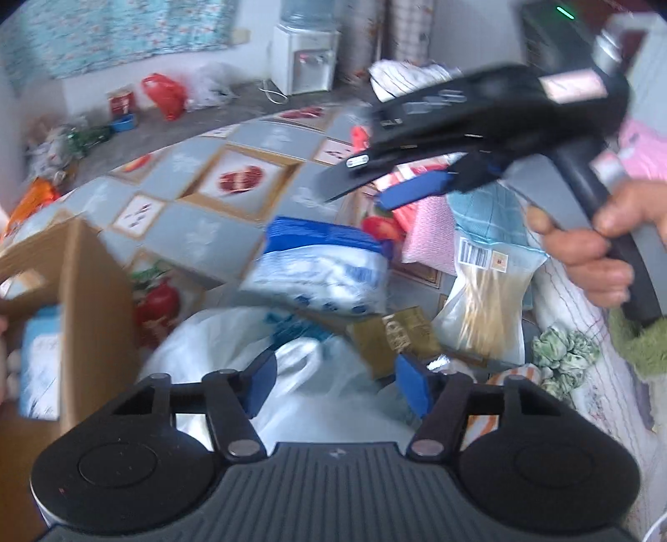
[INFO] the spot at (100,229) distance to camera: 32.4 centimeters.
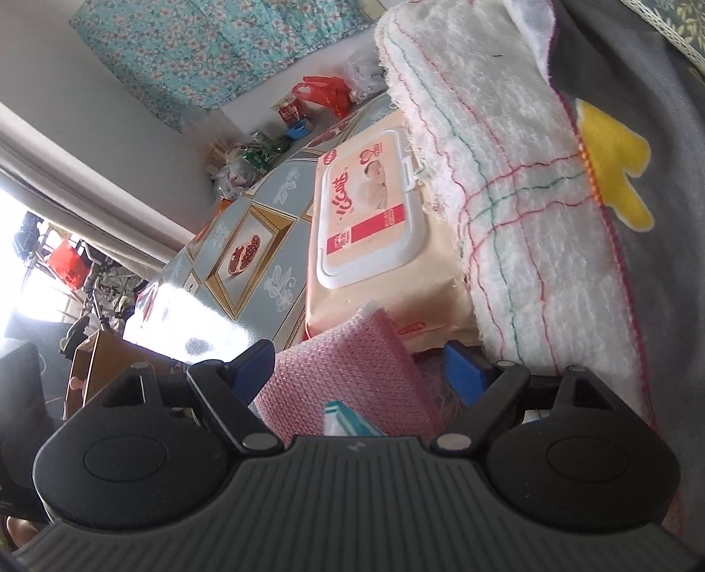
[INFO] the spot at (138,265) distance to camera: 171.5 centimeters.
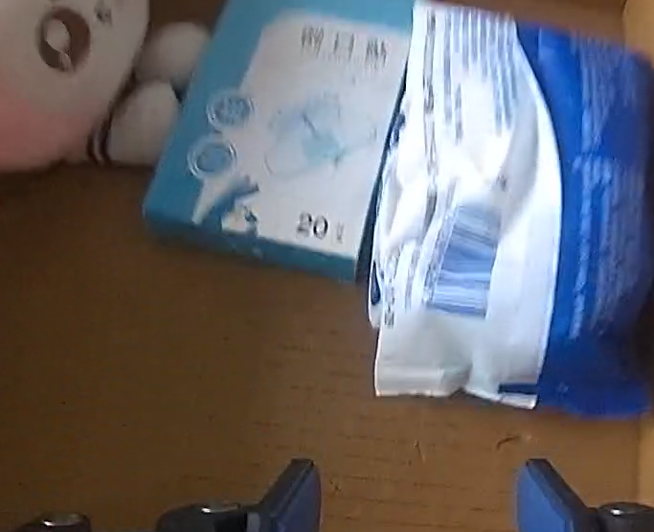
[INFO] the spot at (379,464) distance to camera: 20.3 centimeters.
